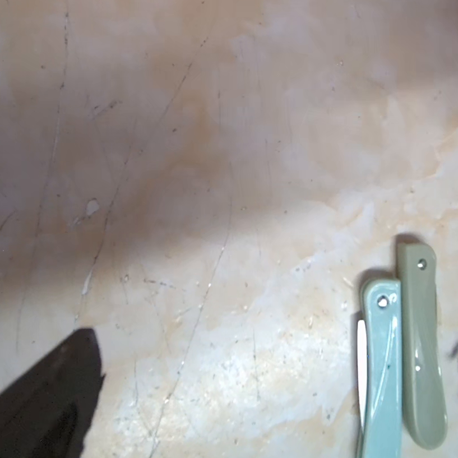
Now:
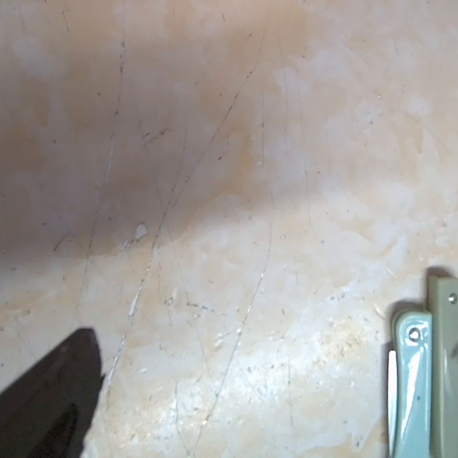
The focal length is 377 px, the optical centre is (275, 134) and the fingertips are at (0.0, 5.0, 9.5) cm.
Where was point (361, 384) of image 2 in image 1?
[330, 355]
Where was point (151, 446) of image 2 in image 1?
[110, 427]
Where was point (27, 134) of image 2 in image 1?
out of view
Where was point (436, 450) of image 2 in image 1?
[409, 418]
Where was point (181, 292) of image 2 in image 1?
[137, 268]
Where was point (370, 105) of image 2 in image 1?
[332, 72]
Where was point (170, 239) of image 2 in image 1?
[124, 214]
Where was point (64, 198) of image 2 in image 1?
[8, 175]
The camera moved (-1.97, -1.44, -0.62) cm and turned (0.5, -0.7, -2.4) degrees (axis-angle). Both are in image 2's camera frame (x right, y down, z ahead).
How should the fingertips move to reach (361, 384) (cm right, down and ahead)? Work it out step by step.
Same point in image 1: (330, 355)
Lens distortion: small
Corrected for the turn = (330, 355) rotated by (-0.5, 0.7, 2.4) degrees = (326, 362)
Shift in x = 326 - 361 = -35 px
Pixels from centre = 326 - 275 = 51 px
Depth = (focal length * move right - pixels from centre * move ahead) / shift = (377 * (-1.97) - 51 * (-0.62)) / (-35) = (-742.69 - (-31.62)) / (-35) = -711.07 / (-35) = 20.3 cm
Right of the camera ≈ 4.7 cm
Down from the camera ≈ 12.6 cm
From the fingertips = (right, down, depth) - fingertips = (4.7, 12.6, 20.3) - (0.0, 5.0, 9.5) = (4.7, 7.6, 10.8) cm
Between the fingers? no
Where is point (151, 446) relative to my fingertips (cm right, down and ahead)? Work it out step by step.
Same point in image 1: (110, 427)
Lens distortion: small
Corrected for the turn = (110, 427) rotated by (-0.5, 0.7, 2.4) degrees = (102, 424)
Shift in x = 102 - 151 = -49 px
Pixels from centre = 102 - 275 = -173 px
Depth = (focal length * move right - pixels from centre * move ahead) / shift = (377 * (-1.97) - (-173) * (-0.62)) / (-49) = (-742.69 - 107.26) / (-49) = -849.95 / (-49) = 17.3 cm
Right of the camera ≈ -5.7 cm
Down from the camera ≈ 13.4 cm
From the fingertips = (right, down, depth) - fingertips = (-5.7, 13.4, 17.3) - (0.0, 5.0, 9.5) = (-5.7, 8.4, 7.8) cm
Between the fingers? no
